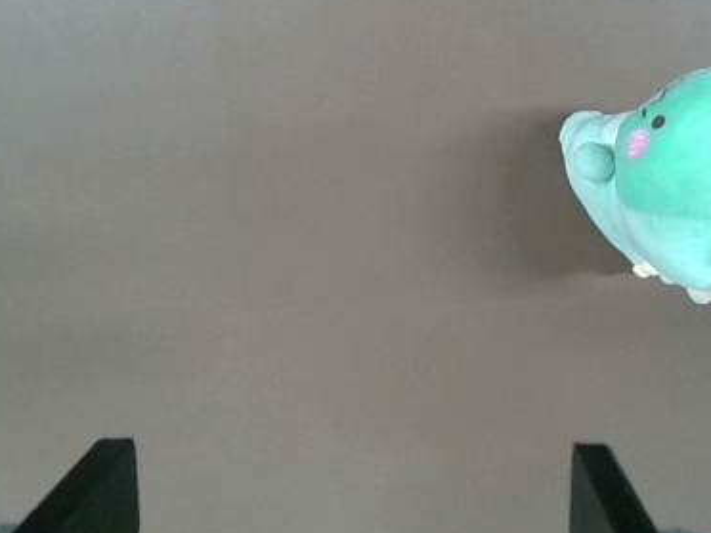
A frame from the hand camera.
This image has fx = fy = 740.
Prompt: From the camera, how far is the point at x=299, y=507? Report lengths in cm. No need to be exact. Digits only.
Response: 65

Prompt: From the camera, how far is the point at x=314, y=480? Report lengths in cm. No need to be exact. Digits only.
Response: 64

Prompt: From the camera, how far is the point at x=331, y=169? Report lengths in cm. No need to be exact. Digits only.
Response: 56

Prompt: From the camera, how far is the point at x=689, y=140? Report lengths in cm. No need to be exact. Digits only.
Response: 37

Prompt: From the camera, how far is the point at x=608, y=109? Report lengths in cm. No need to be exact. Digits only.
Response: 53

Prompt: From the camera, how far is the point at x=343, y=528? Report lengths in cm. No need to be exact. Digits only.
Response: 65

